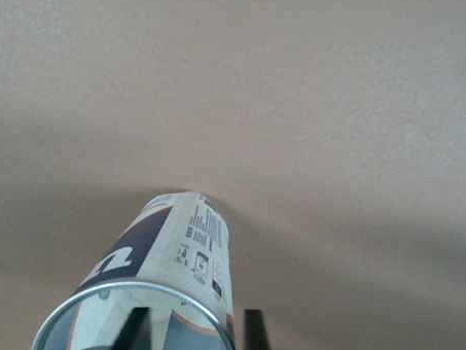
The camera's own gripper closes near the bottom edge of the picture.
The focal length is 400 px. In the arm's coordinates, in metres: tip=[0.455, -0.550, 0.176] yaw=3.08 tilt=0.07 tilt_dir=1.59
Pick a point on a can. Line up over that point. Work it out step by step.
Can: at (182, 243)
Going straight down, the gripper lands at: (208, 235)
Error right in the image ≈ -0.008 m
Error up in the image ≈ 0.035 m
Image right, in the arm's axes = (cos(yaw), sin(yaw)) = (cos(3.08), sin(3.08)) = (-0.998, 0.062)
Image up, in the arm's axes = (-sin(yaw), cos(yaw)) = (-0.062, -0.998)
Move = error right × image right + error up × image up = -0.008 × (-0.998, 0.062) + 0.035 × (-0.062, -0.998) = (0.006, -0.035) m
New position = tip + move = (0.455, -0.550) + (0.006, -0.035) = (0.461, -0.585) m
Distance to move = √(0.006² + (-0.035)²) = 0.036 m
Lined up before moving (within 0.02 m)? 0.036 ≥ 0.02, so no
